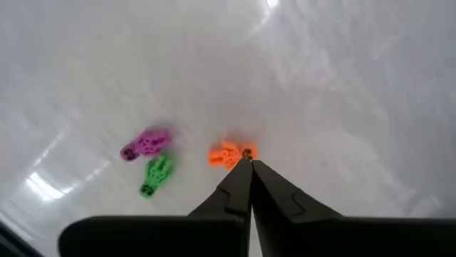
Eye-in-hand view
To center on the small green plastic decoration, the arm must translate left.
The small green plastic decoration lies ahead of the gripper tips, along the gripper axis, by 0.043 metres.
